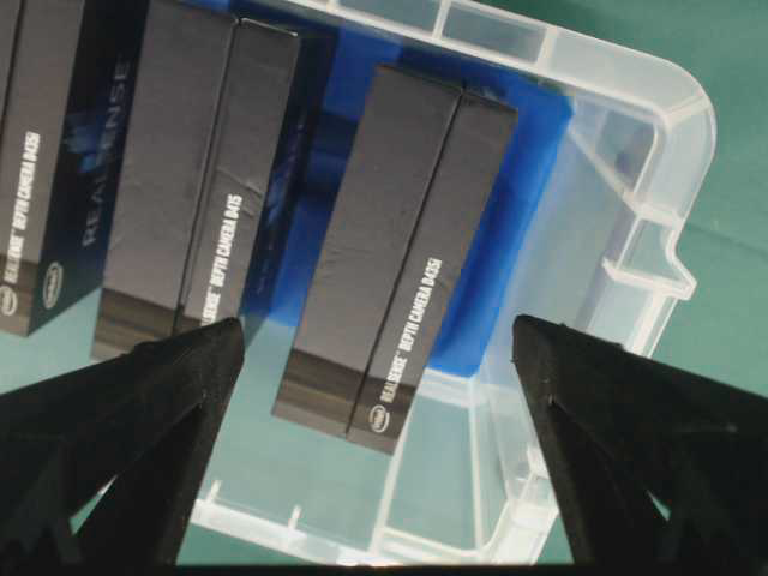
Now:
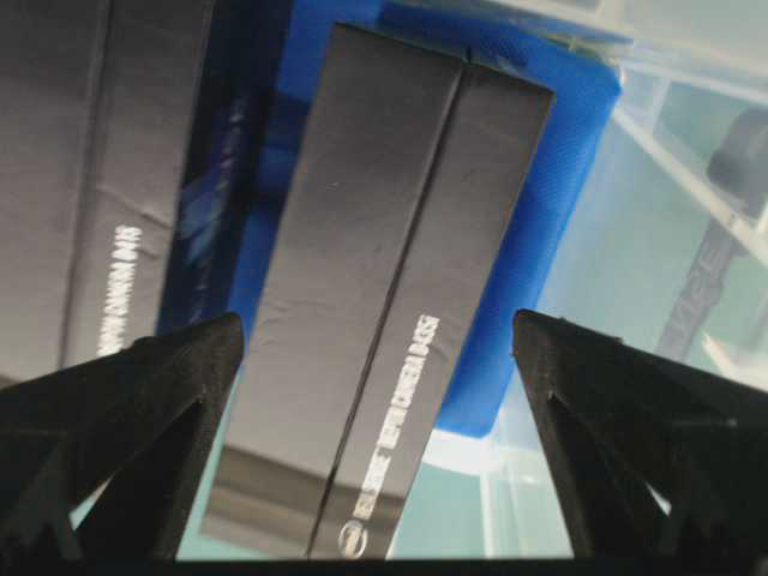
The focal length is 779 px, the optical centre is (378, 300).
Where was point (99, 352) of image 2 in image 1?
[208, 282]
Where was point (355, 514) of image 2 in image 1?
[382, 398]
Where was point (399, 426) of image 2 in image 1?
[413, 335]
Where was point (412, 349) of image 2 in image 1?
[423, 281]
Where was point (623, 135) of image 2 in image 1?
[575, 147]
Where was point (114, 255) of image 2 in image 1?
[225, 214]
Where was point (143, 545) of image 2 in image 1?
on the gripper
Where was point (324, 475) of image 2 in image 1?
[361, 371]
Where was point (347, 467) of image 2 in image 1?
[377, 365]
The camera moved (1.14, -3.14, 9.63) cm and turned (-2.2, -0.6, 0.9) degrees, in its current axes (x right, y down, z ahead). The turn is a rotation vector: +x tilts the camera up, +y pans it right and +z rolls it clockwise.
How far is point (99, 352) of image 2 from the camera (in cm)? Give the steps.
In image 1: (208, 282)
Lens distortion: small
Without the rotation = (208, 282) rotated by (2.2, 0.6, -0.9) degrees = (216, 255)
Shift in x = 216 - 99 = 117 px
Pixels from centre = 216 - 378 = -162 px
Depth = (focal length · move right - pixels from centre · move ahead) / shift = (779 · 1.14 - (-162) · 9.63) / 117 = (888.06 - (-1560.06)) / 117 = 2448.12 / 117 = 20.9 cm
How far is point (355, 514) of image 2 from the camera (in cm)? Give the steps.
In image 1: (382, 398)
Lens distortion: small
Without the rotation = (382, 398) rotated by (2.2, 0.6, -0.9) degrees = (391, 368)
Shift in y = 368 - 514 = -146 px
Pixels from centre = 368 - 300 = 68 px
Depth = (focal length · move down - pixels from centre · move ahead) / shift = (779 · (-3.14) - 68 · 9.63) / (-146) = (-2446.06 - 654.84) / (-146) = -3100.9 / (-146) = 21.2 cm
